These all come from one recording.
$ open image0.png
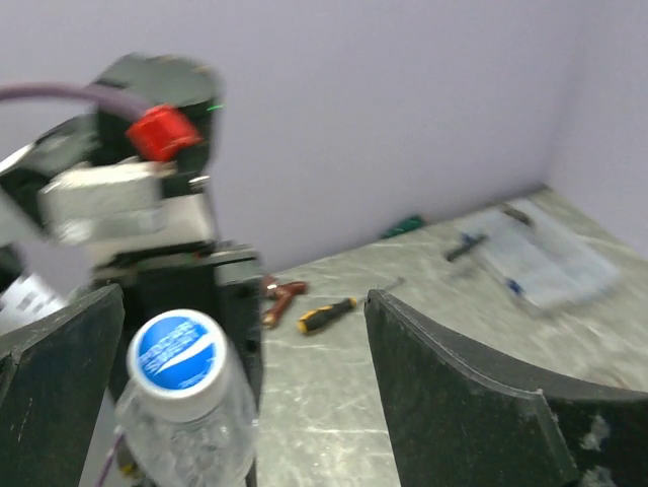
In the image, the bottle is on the left.
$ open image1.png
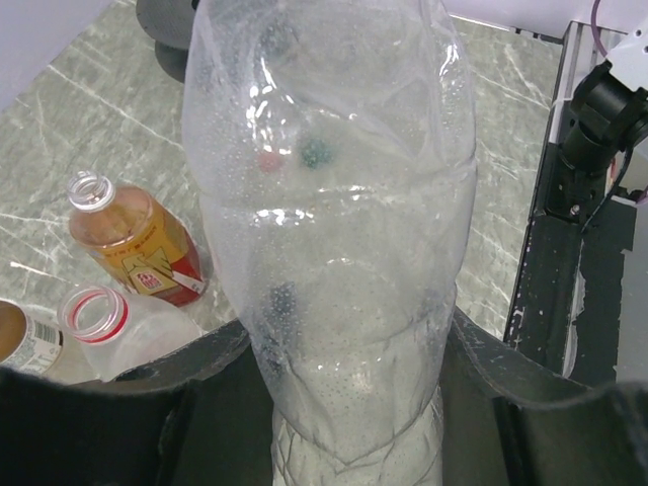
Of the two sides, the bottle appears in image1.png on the left.
